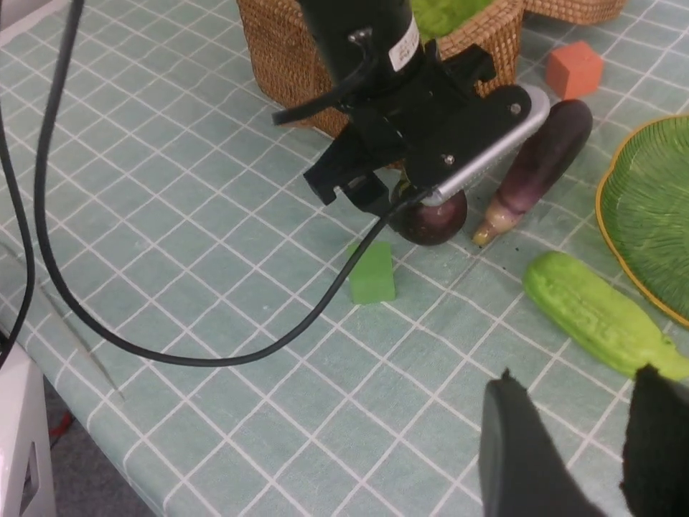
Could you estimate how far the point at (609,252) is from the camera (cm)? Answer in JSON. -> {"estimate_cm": 52.5}
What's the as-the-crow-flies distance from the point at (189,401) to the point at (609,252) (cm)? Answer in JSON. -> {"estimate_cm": 34.8}
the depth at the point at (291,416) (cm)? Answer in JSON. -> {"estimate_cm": 47.2}
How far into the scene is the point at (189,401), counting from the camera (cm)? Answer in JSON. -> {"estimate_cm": 48.9}
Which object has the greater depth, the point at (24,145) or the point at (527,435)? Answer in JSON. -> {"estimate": "point at (24,145)"}
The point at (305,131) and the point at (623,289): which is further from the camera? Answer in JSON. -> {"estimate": "point at (305,131)"}
